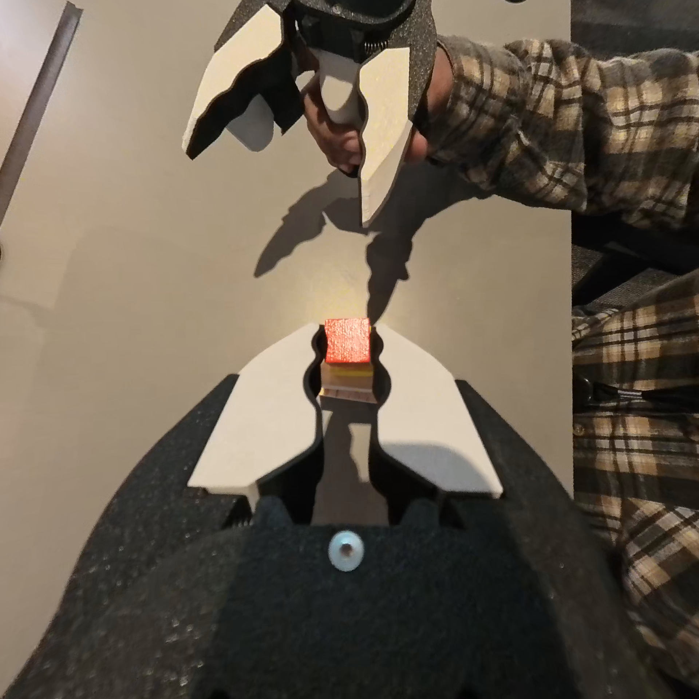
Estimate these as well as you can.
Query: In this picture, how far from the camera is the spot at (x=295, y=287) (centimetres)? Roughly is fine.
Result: Its depth is about 28 cm.
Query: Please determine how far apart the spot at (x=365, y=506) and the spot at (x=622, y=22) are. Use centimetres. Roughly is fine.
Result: That's roughly 212 cm.
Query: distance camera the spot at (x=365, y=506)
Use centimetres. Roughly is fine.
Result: I'd estimate 24 cm.
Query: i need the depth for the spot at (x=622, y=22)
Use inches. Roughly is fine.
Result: Approximately 48 in.
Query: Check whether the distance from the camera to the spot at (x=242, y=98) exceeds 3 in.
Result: yes
